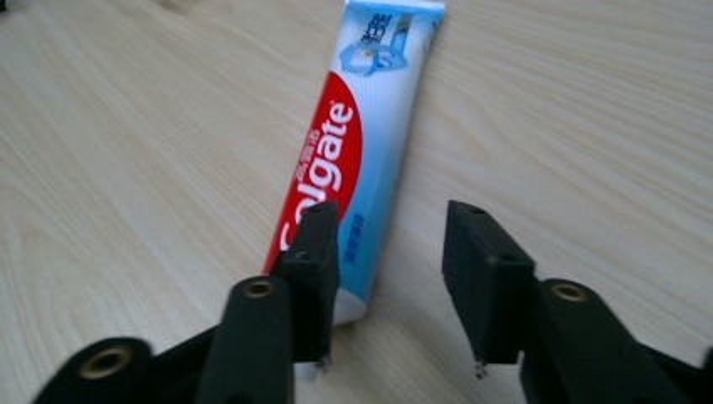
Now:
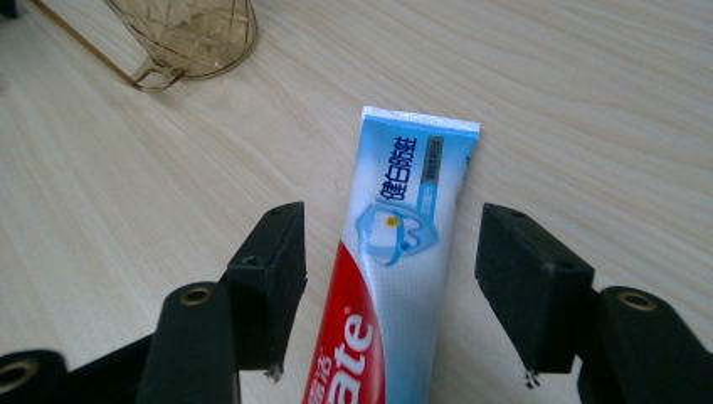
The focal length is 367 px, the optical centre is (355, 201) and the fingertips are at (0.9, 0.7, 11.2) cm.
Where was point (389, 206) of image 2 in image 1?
[367, 46]
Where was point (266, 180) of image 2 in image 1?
[264, 57]
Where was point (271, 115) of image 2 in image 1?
[268, 13]
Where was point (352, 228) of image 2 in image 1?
[337, 58]
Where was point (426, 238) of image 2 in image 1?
[396, 62]
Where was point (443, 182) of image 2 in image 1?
[412, 35]
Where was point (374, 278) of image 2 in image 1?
[354, 84]
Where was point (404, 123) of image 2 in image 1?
[381, 5]
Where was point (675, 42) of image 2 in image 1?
out of view
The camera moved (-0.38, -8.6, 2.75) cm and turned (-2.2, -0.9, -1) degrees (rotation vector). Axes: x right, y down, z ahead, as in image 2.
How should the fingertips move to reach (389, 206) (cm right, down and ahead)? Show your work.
Match in image 1: (367, 46)
Lens distortion: small
With the camera's turn undone = (367, 46) rotated by (2.2, 0.9, 1) degrees = (376, 29)
Disparity in y = 29 - 206 = -177 px
Pixels from centre = 29 - 201 = -172 px
Depth = (focal length × move down - pixels from centre × move ahead) / disparity = (367 × (-8.6) - (-172) × 2.75) / (-177) = (-3156.2 - (-473)) / (-177) = -2683.2 / (-177) = 15.2 cm
Right of the camera = (x - centre x) × depth / focal length = (389 - 355) × 15.2 / 367 = 1.4 cm
Down from the camera = (y - centre y) × depth / focal length = (206 - 201) × 15.2 / 367 = 0.2 cm
From the fingertips = (right, down, depth) - fingertips = (1.4, 0.2, 15.2) - (0.9, 0.7, 11.2) = (0.5, -0.5, 4.0) cm
Between the fingers? no
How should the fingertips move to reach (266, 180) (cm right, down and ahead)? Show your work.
Match in image 1: (264, 57)
Lens distortion: small
With the camera's turn undone = (264, 57) rotated by (2.2, 0.9, 1) degrees = (271, 40)
Disparity in y = 40 - 180 = -140 px
Pixels from centre = 40 - 201 = -161 px
Depth = (focal length × move down - pixels from centre × move ahead) / disparity = (367 × (-8.6) - (-161) × 2.75) / (-140) = (-3156.2 - (-442.75)) / (-140) = -2713.45 / (-140) = 19.4 cm
Right of the camera = (x - centre x) × depth / focal length = (266 - 355) × 19.4 / 367 = -4.7 cm
Down from the camera = (y - centre y) × depth / focal length = (180 - 201) × 19.4 / 367 = -1.1 cm
From the fingertips = (right, down, depth) - fingertips = (-4.7, -1.1, 19.4) - (0.9, 0.7, 11.2) = (-5.6, -1.8, 8.2) cm
Between the fingers? no
